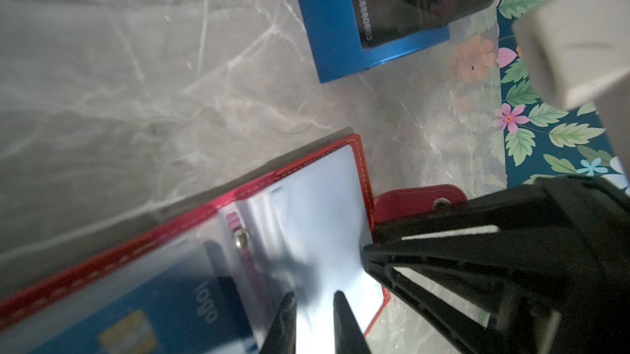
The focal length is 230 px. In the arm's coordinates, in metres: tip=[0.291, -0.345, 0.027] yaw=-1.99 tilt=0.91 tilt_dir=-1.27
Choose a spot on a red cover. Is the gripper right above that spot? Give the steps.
Red cover: at (50, 290)
Spot straight below the gripper: (306, 295)
Offset right in the picture ≈ -0.074 m
Offset up in the picture ≈ 0.022 m
Picture right, in the arm's axes = (cos(yaw), sin(yaw)) = (cos(-1.99), sin(-1.99)) = (-0.407, -0.913)
Picture up, in the arm's axes = (-sin(yaw), cos(yaw)) = (0.913, -0.407)
Move = offset right × picture right + offset up × picture up = -0.074 × (-0.407, -0.913) + 0.022 × (0.913, -0.407) = (0.050, 0.059) m
Target = tip + move = (0.291, -0.345) + (0.050, 0.059) = (0.341, -0.286) m
Length of the move = √(0.050² + 0.059²) = 0.077 m
Lined up (within 0.02 m)? 0.077 ≥ 0.02, so no
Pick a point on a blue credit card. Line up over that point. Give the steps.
Blue credit card: at (174, 330)
Spot straight below the gripper: (306, 295)
Offset right in the picture ≈ -0.049 m
Offset up in the picture ≈ 0.004 m
Picture right, in the arm's axes = (cos(yaw), sin(yaw)) = (cos(-1.99), sin(-1.99)) = (-0.407, -0.913)
Picture up, in the arm's axes = (-sin(yaw), cos(yaw)) = (0.913, -0.407)
Move = offset right × picture right + offset up × picture up = -0.049 × (-0.407, -0.913) + 0.004 × (0.913, -0.407) = (0.024, 0.043) m
Target = tip + move = (0.291, -0.345) + (0.024, 0.043) = (0.315, -0.302) m
Length of the move = √(0.024² + 0.043²) = 0.049 m
Lined up before moving (within 0.02 m)? 0.049 ≥ 0.02, so no
